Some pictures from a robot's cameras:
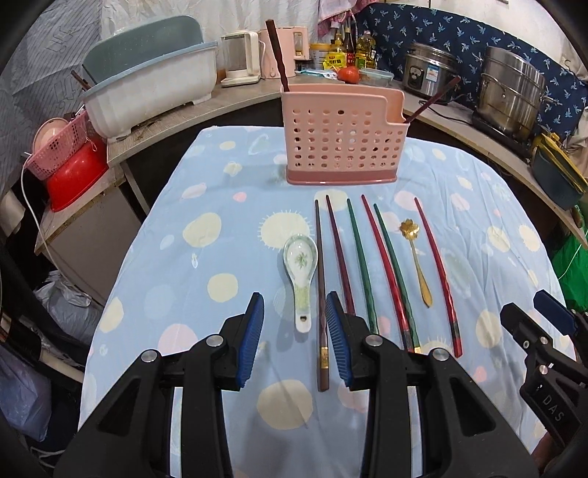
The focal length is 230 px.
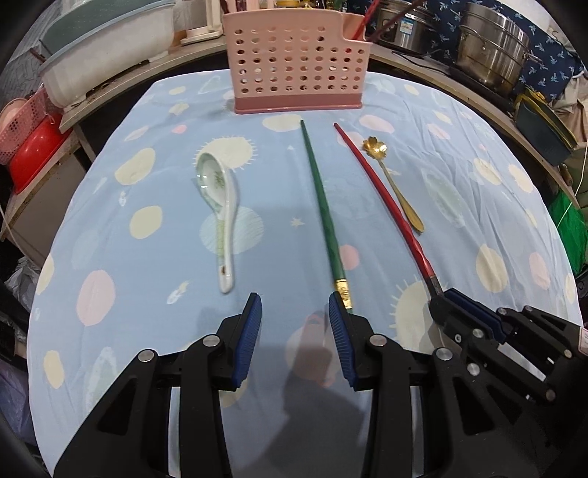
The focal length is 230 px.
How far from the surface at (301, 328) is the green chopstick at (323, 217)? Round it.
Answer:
8 cm.
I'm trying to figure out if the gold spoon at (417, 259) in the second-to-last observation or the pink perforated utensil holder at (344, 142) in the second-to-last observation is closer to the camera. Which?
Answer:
The gold spoon.
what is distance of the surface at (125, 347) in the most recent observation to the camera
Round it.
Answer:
11 cm.
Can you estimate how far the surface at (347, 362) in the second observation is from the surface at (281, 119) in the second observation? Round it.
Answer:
26 cm.
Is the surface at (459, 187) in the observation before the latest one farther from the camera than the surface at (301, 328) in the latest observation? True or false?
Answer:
True.
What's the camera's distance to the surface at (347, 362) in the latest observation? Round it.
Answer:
8 cm.
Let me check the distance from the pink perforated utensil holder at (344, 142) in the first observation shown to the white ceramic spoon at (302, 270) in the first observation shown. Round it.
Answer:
18 cm.
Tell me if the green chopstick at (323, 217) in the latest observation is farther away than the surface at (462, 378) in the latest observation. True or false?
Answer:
True.
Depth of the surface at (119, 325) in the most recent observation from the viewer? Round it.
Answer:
12 cm.
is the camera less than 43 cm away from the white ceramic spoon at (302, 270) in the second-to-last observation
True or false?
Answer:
True.
